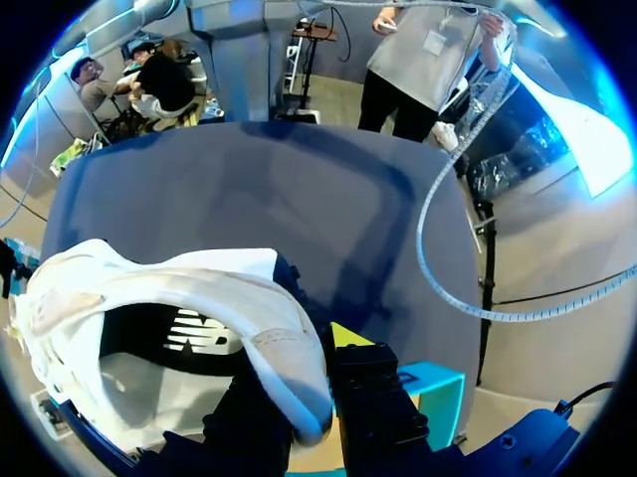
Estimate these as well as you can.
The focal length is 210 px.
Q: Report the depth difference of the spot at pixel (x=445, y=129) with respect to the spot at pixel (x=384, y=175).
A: 44.8 inches
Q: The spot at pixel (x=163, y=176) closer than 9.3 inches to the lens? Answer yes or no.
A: no
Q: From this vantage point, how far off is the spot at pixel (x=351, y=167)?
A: 20.2 inches
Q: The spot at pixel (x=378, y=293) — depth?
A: 16.9 inches
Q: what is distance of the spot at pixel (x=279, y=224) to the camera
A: 17.4 inches
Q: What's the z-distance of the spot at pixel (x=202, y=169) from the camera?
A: 17.8 inches
